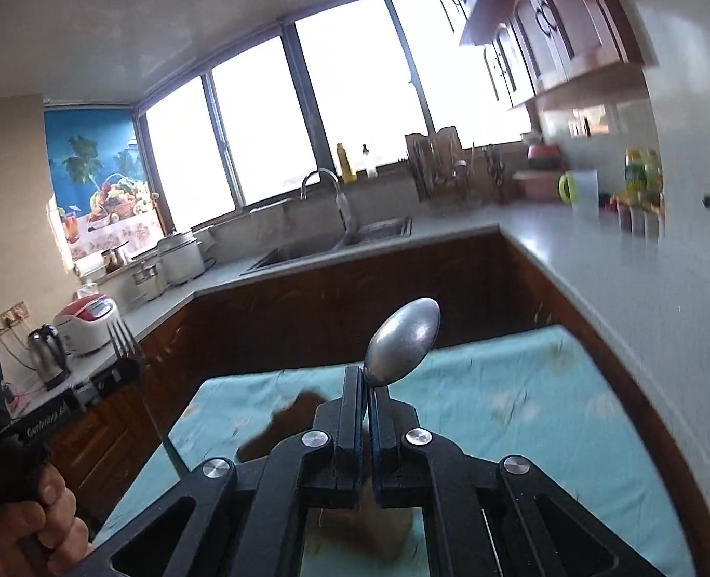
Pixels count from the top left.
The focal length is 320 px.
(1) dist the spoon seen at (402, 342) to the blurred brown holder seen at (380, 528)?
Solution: Approximately 21.3cm.
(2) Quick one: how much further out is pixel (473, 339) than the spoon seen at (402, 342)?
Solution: Approximately 118.6cm.
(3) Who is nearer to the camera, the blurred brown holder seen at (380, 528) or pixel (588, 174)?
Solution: The blurred brown holder seen at (380, 528).
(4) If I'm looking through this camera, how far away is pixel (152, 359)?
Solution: Approximately 112.7cm.
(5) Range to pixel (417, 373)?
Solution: Approximately 52.6cm.
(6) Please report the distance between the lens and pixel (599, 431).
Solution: Approximately 28.6cm.
